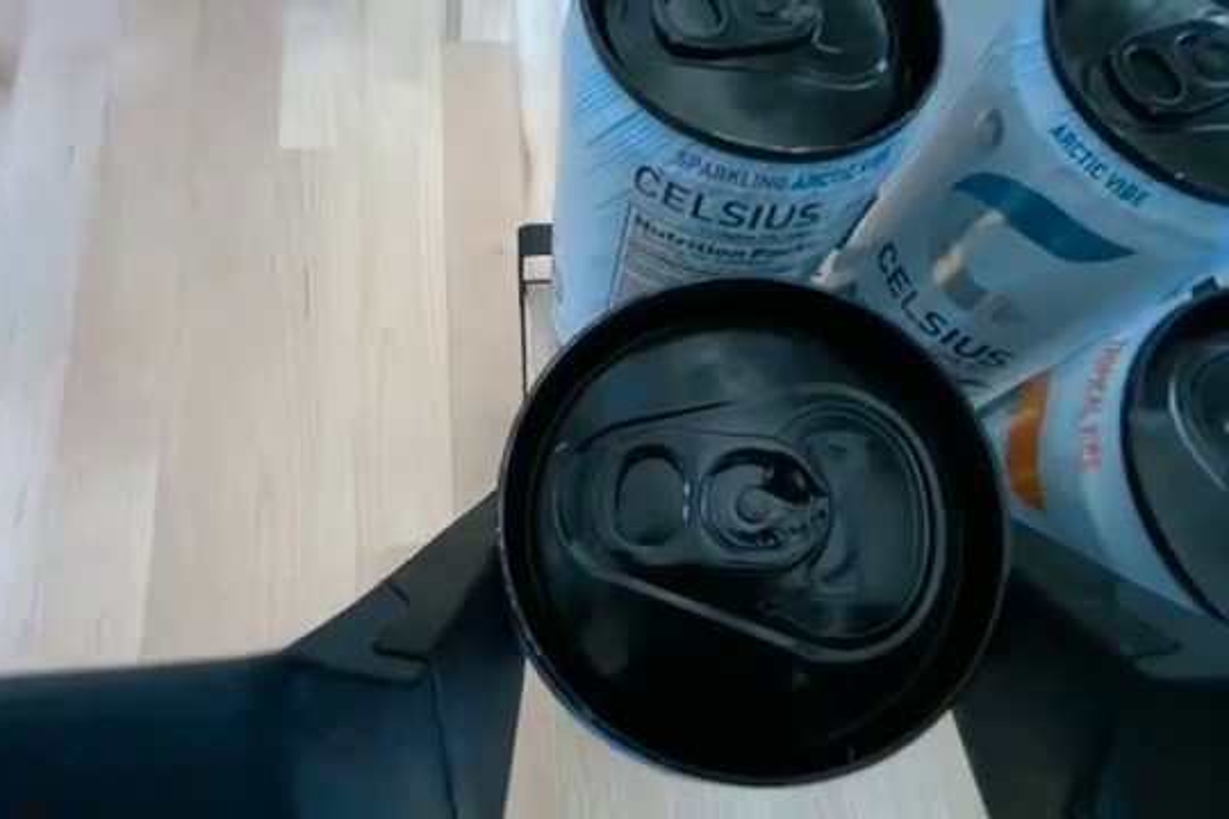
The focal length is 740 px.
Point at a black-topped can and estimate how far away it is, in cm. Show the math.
Position in the image: (754, 503)
Edge pixels: (501, 532), (1004, 532)
Size in pixels = 1004 - 501 = 503 px
Actual size ≈ 5.7 cm
Distance from the camera = focal length * actual size / size in pixels = 740 * 5.7 / 503 = 8.4 cm
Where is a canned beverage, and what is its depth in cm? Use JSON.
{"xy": [740, 101], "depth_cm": 10.3}
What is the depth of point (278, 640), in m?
0.338
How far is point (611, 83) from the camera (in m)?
0.103
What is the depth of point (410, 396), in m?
0.386
